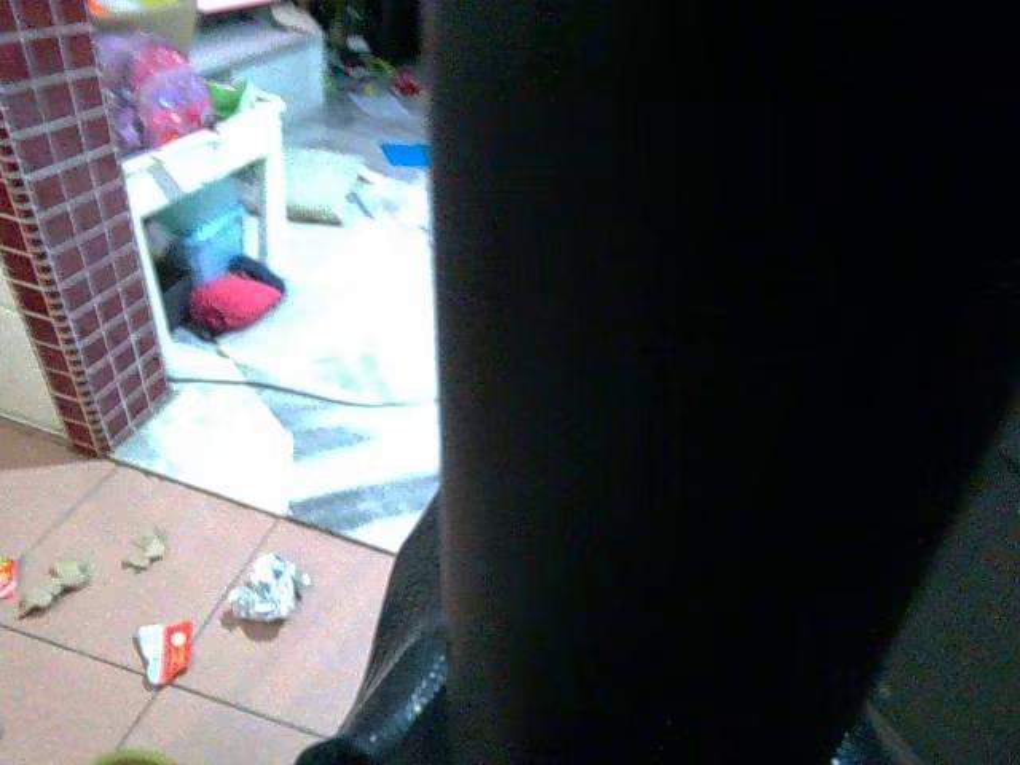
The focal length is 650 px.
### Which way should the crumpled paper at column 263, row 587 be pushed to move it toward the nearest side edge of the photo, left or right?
Left.

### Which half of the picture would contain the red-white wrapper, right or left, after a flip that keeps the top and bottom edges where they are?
Right.

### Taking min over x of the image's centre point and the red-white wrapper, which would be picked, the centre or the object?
The object.

